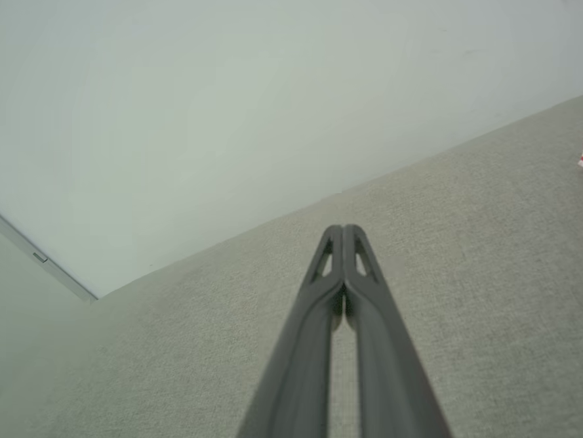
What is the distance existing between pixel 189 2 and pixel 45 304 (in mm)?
922

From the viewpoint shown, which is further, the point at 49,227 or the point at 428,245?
the point at 49,227

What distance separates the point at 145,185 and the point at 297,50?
488mm

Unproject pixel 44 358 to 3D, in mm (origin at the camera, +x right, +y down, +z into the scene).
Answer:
(-405, 229, 577)

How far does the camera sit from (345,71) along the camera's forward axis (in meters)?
0.577

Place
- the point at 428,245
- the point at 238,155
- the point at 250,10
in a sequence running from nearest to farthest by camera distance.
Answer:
1. the point at 428,245
2. the point at 250,10
3. the point at 238,155

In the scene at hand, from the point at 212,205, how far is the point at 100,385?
1.563ft

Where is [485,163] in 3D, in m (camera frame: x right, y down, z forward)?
(0.217, -0.063, 0.332)

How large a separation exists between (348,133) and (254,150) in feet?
0.676

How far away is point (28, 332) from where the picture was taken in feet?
3.133

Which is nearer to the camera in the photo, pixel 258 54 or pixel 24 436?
pixel 24 436

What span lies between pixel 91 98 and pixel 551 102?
918 mm

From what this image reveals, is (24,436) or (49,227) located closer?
(24,436)

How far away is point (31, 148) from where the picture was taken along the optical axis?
2.760 feet

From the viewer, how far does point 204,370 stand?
30.5 cm

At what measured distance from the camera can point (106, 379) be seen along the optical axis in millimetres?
394

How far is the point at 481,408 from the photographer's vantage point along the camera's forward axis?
0.516 feet

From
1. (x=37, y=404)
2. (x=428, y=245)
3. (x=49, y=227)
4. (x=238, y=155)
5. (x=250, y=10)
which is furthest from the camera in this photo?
(x=49, y=227)

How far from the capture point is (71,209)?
3.027 feet

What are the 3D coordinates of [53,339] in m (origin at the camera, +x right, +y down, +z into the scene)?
(-0.428, 0.219, 0.634)

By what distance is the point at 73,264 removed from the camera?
41.59 inches

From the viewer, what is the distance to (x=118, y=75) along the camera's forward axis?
689 mm

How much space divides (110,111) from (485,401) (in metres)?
0.825
